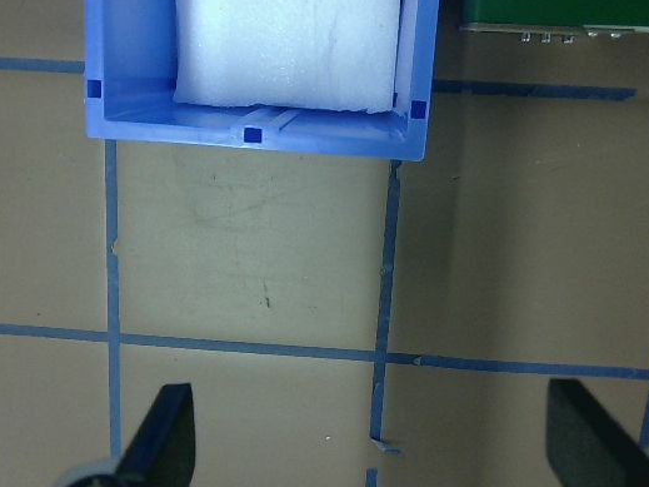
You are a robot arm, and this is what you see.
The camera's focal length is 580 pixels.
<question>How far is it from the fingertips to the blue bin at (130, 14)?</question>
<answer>11.7 in</answer>
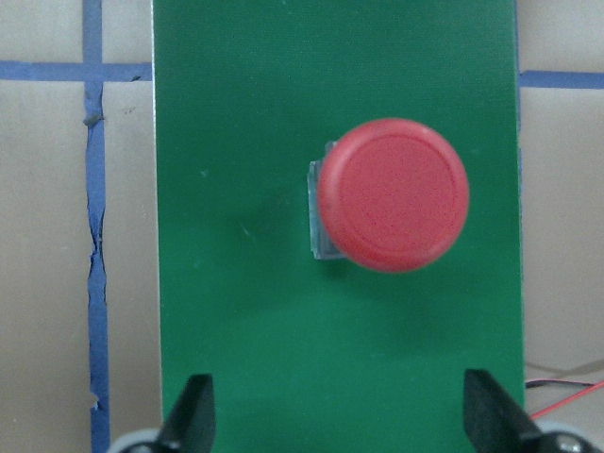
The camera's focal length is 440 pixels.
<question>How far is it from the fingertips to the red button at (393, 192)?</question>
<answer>3.0 in</answer>
